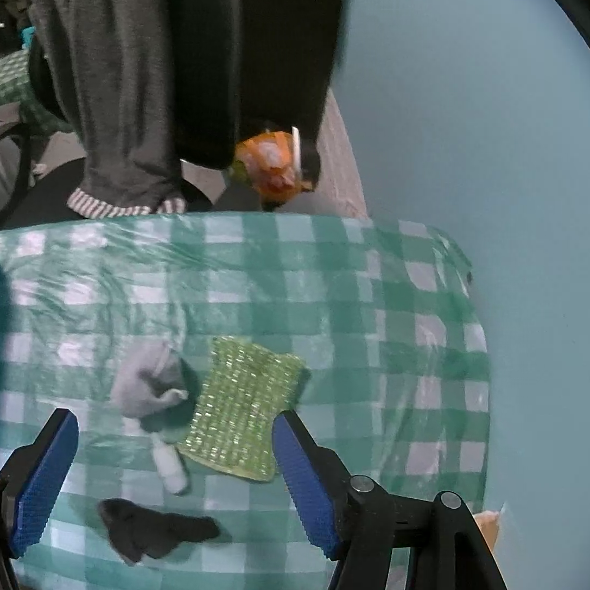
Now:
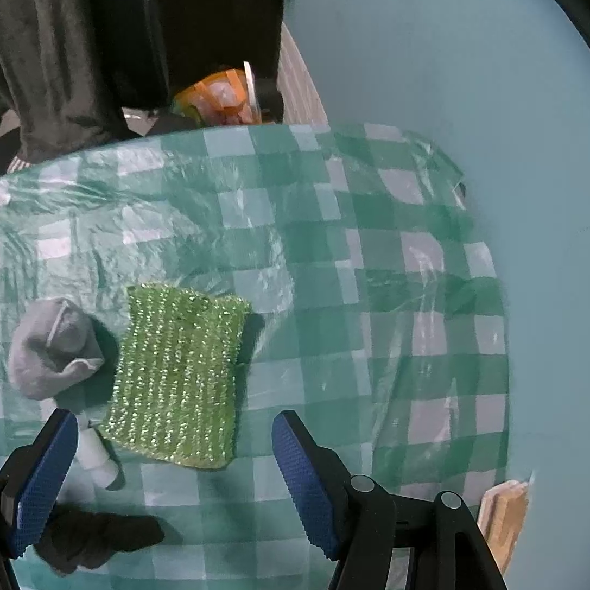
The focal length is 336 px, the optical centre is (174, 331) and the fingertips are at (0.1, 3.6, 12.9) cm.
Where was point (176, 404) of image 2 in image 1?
[243, 430]
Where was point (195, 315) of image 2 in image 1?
[264, 365]
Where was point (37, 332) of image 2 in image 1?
[147, 366]
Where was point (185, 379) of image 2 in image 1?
[252, 413]
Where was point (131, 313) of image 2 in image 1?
[213, 359]
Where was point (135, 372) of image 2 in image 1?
[214, 404]
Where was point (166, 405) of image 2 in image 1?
[236, 431]
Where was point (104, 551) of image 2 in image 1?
[169, 544]
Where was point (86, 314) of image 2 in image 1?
[178, 355]
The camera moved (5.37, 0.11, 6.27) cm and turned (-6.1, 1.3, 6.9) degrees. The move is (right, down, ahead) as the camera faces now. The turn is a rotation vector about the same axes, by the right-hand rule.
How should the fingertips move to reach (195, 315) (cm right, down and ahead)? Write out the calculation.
Match in image 1: (264, 365)
Lens distortion: small
With the camera's turn undone = (264, 365) rotated by (6.1, -1.3, -6.9) degrees = (257, 319)
Parallax in x = 257 - 195 = 62 px
Pixels from centre = 257 - 174 = 83 px
Depth = (focal length · move right - pixels from centre · move ahead) / parallax = (336 · 5.37 - 83 · 6.27) / 62 = (1804.32 - 520.41) / 62 = 1283.91 / 62 = 20.7 cm
Right of the camera = (x - centre x) · depth / focal length = (195 - 174) · 20.7 / 336 = 1.3 cm
Down from the camera = (y - centre y) · depth / focal length = (315 - 331) · 20.7 / 336 = -1.0 cm
Offset = (right, down, depth) - fingertips = (1.3, -1.0, 20.7) - (0.1, 3.6, 12.9) = (1.2, -4.6, 7.8) cm
Between the fingers? no
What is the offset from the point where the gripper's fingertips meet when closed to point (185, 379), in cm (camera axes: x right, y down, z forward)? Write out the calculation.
Match in image 1: (252, 413)
Lens distortion: small
With the camera's turn undone = (252, 413) rotated by (6.1, -1.3, -6.9) degrees = (250, 366)
Parallax in x = 250 - 185 = 65 px
Pixels from centre = 250 - 174 = 76 px
Depth = (focal length · move right - pixels from centre · move ahead) / parallax = (336 · 5.37 - 76 · 6.27) / 65 = (1804.32 - 476.52) / 65 = 1327.8 / 65 = 20.4 cm
Right of the camera = (x - centre x) · depth / focal length = (185 - 174) · 20.4 / 336 = 0.7 cm
Down from the camera = (y - centre y) · depth / focal length = (379 - 331) · 20.4 / 336 = 2.9 cm
Offset = (right, down, depth) - fingertips = (0.7, 2.9, 20.4) - (0.1, 3.6, 12.9) = (0.6, -0.7, 7.5) cm
Between the fingers? no
